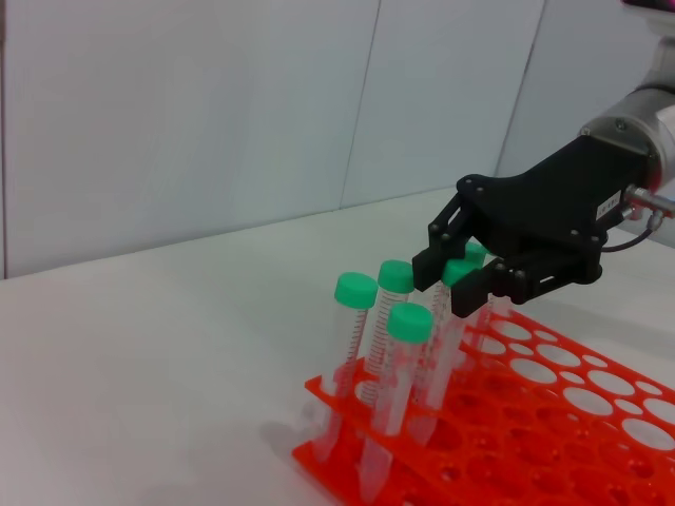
Comparing how far the spot at pixel x=23, y=370 and the tube at x=461, y=272 are from the camera, the farther is the spot at pixel x=23, y=370.
From the viewpoint of this photo, the rack at x=548, y=423 is 14.2 in away.
Weighing the spot at pixel x=226, y=353 against the spot at pixel x=317, y=228 for camera distance, the nearer is the spot at pixel x=226, y=353.
Between the spot at pixel x=517, y=185 and the spot at pixel x=465, y=363, the one lying at greater depth is the spot at pixel x=465, y=363.
Of the spot at pixel x=632, y=480 and the spot at pixel x=92, y=271, the one sitting further away is the spot at pixel x=92, y=271.
A straight line from the rack at x=548, y=423 to the tube at x=461, y=272 would be 4.1 in long.
